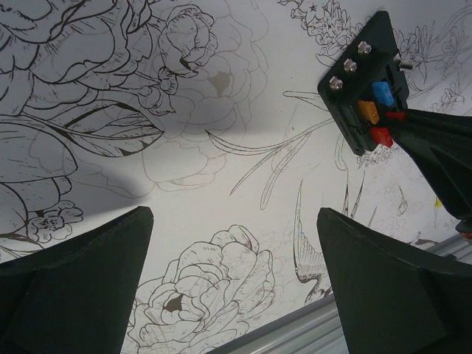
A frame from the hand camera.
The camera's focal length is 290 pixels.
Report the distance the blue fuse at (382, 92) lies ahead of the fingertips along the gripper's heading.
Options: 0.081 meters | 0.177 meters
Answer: 0.081 meters
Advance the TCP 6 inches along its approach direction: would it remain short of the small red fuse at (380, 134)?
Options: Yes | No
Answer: No
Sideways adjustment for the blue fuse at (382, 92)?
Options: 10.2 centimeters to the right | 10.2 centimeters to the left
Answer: 10.2 centimeters to the right
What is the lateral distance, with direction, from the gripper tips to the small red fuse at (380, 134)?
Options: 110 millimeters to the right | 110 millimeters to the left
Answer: 110 millimeters to the right
